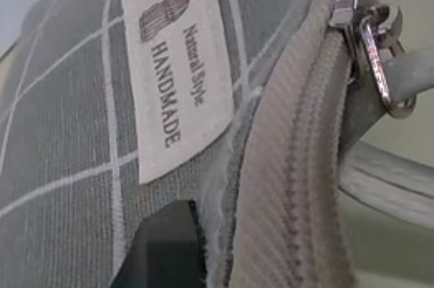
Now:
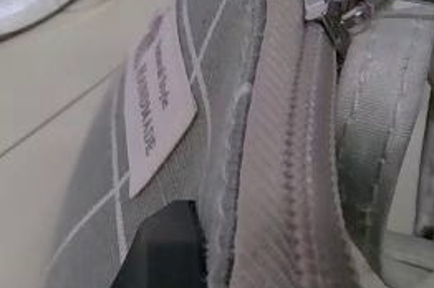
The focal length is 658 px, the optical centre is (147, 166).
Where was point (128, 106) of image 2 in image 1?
moved
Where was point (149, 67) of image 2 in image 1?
moved
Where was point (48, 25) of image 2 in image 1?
out of view
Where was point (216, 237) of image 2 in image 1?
on the gripper
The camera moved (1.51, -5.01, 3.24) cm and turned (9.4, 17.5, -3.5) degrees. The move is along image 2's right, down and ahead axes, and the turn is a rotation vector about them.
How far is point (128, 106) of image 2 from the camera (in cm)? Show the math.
Same point in image 1: it moved, so can't triangulate
Depth ~ 14.0 cm
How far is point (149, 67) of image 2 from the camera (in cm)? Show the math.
Same point in image 1: it moved, so can't triangulate
Depth ~ 14.0 cm
